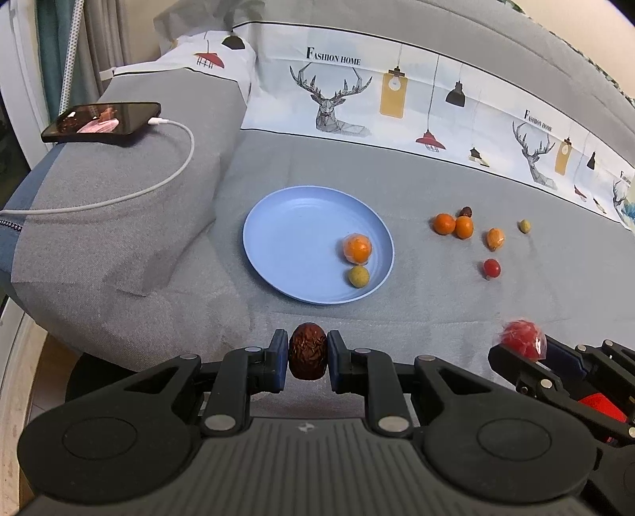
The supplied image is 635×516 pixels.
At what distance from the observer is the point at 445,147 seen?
2.015 feet

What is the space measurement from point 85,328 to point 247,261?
21.5 centimetres

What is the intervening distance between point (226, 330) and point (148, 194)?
14.9 centimetres

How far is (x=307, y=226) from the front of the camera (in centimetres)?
40.5

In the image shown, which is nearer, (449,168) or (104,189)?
(104,189)

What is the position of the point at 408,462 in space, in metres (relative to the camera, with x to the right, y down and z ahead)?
(0.019, 0.039, 0.046)

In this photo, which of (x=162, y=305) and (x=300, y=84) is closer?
(x=162, y=305)

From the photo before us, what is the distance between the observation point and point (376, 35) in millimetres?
507

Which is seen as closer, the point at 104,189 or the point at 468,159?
the point at 104,189

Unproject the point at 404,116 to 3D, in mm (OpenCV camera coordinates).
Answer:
(227, -354, 615)

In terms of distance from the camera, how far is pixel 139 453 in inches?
1.70

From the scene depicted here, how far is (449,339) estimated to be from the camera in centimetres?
33.4

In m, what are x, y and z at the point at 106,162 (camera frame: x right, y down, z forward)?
(-0.202, -0.102, 0.229)

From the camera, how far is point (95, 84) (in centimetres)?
54.1

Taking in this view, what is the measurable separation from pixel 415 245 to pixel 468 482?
0.413m

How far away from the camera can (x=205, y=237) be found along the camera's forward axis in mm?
359

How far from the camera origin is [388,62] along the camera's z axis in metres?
0.549

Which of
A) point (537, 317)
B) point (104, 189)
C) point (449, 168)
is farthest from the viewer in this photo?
point (449, 168)

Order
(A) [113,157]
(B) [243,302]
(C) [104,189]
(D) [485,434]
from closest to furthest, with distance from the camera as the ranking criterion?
(D) [485,434]
(C) [104,189]
(A) [113,157]
(B) [243,302]

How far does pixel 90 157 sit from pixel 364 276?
1.117 ft

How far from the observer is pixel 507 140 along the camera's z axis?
628 mm

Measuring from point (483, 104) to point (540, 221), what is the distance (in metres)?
0.330

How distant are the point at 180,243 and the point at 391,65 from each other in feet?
2.009
